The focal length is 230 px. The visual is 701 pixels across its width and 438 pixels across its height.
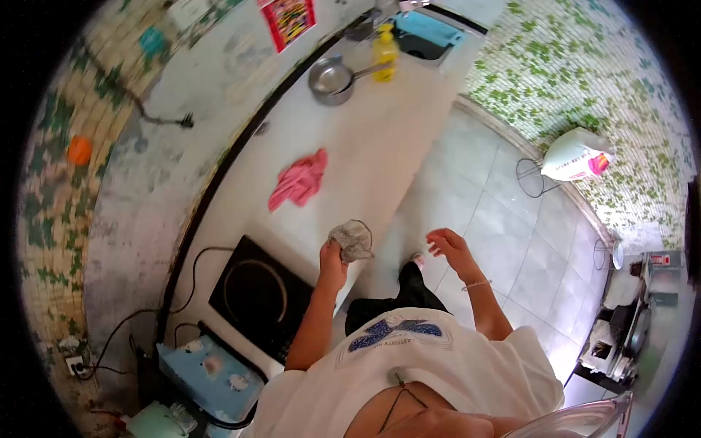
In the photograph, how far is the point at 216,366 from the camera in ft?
1.700

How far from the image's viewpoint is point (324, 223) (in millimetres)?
688

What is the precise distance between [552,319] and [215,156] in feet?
8.575

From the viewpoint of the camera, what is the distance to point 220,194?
27.26 inches

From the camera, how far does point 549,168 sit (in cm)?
111.6

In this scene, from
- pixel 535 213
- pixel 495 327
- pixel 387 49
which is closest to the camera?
pixel 495 327

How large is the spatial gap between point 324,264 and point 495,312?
14.45 inches

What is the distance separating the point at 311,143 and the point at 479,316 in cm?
68.2

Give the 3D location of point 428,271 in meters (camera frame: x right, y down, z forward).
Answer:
(0.449, 0.251, 1.407)

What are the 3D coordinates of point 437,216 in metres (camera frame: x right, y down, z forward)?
(0.532, -0.111, 1.479)

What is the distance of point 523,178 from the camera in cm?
148.0

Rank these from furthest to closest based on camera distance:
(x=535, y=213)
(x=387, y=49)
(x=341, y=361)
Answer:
(x=535, y=213) → (x=387, y=49) → (x=341, y=361)

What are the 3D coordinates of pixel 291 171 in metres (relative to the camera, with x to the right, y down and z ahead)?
(-0.217, -0.194, 0.674)

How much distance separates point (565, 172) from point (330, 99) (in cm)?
158.4

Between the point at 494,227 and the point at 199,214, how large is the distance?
1.772 meters

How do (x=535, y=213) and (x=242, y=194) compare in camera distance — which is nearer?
(x=242, y=194)

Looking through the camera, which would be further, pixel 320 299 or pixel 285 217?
pixel 285 217

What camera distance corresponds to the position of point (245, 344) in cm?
72.5

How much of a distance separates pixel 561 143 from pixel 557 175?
276 mm

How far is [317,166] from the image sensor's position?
2.222 feet

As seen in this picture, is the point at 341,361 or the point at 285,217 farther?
the point at 285,217

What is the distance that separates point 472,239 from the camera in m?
1.478

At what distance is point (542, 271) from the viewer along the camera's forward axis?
1.469 meters
